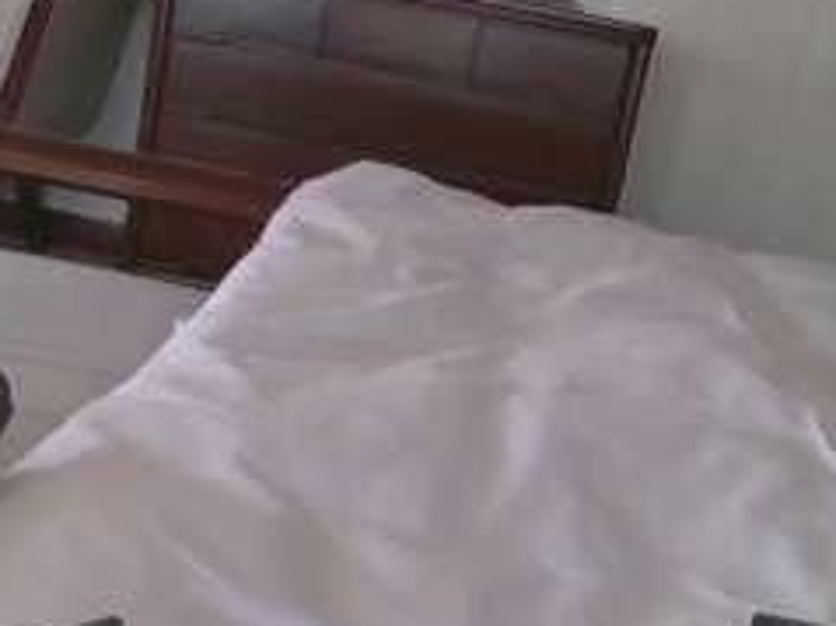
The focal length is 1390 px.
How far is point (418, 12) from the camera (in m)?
3.176
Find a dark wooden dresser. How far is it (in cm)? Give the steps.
Position in the image: (295, 64)
Opposite edges: (154, 45), (629, 131)
Apparent span = sqrt((629 - 154)^2 + (131 - 45)^2) = 483 px
Actual span ≈ 112.5 cm
Distance = focal length * actual span / apparent span = 1390 * 112.5 / 483 = 323.8 cm
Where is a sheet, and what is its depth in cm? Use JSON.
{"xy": [466, 484], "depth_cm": 73.0}
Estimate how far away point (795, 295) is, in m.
1.496
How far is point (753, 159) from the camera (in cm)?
367.9
